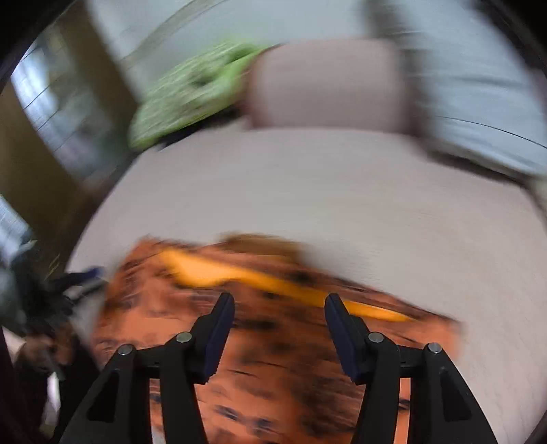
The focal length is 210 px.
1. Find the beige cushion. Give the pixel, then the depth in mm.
324,82, 357 mm
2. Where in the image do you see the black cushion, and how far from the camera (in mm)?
This photo doesn't show any black cushion.
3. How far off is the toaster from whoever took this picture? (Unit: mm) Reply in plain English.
I don't see any toaster in this image.
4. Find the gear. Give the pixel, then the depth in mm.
I can't spot any gear.
